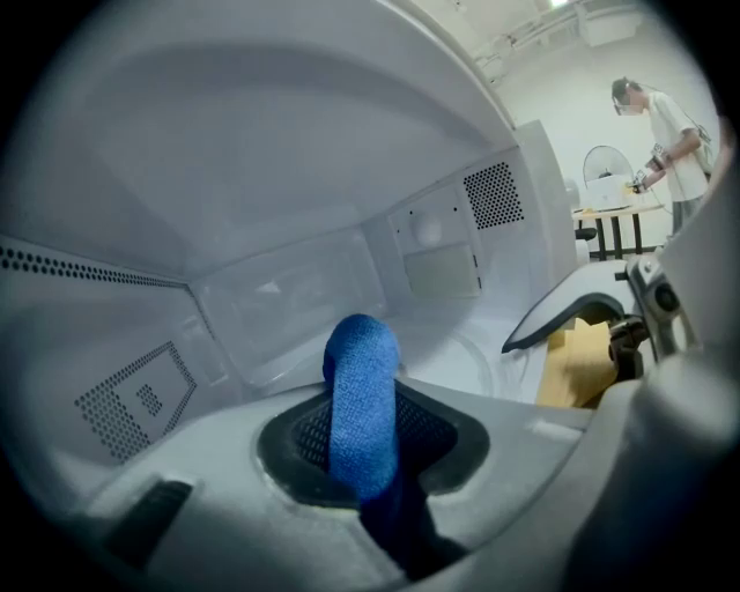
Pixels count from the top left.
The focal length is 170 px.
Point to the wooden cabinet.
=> Not in frame
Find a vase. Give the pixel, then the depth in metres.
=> Not visible
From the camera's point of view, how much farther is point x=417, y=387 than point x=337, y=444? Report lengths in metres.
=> About 0.024 metres
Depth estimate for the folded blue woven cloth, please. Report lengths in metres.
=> About 0.062 metres
